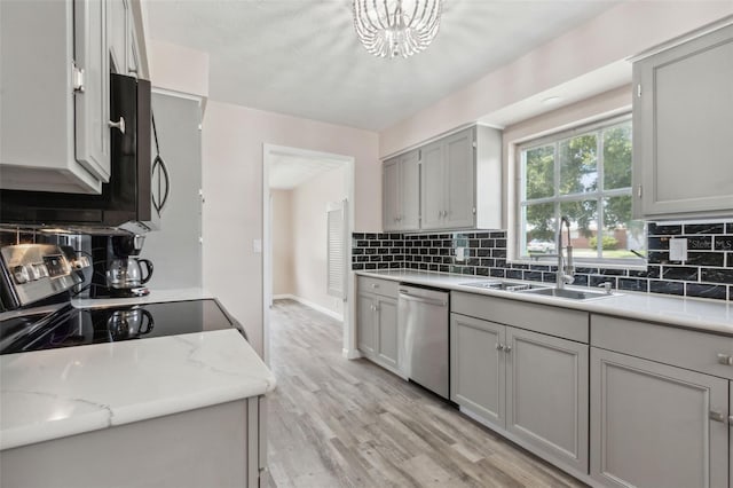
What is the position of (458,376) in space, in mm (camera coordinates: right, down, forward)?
(653, 938, 2496)

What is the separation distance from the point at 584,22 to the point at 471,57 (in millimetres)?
655

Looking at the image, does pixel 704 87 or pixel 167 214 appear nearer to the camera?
pixel 704 87

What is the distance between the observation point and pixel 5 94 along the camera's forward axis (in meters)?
0.58

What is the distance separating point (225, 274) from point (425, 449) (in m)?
2.13

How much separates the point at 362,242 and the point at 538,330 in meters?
2.26

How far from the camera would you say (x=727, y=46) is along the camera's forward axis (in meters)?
1.53

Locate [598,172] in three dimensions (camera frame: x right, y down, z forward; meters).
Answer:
(1.59, -0.49, 2.41)

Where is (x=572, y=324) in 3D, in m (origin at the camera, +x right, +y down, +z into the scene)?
(1.04, 0.41, 1.78)

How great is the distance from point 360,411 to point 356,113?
264 centimetres

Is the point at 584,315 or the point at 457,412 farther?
the point at 457,412

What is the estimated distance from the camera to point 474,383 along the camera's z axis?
2.37 metres

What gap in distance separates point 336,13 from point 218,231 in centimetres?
200

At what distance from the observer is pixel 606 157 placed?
2371mm

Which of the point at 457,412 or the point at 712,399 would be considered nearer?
the point at 712,399

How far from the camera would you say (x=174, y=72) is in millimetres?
2281

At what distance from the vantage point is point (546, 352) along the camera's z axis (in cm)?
191

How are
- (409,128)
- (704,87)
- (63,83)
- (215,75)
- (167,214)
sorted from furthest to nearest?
(409,128), (215,75), (167,214), (704,87), (63,83)

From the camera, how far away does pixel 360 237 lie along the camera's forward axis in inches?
154

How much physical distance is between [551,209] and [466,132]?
0.91 metres

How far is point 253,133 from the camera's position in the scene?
330cm

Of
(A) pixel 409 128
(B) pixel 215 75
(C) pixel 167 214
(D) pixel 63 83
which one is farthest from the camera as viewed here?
(A) pixel 409 128

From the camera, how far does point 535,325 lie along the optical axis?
6.46 ft
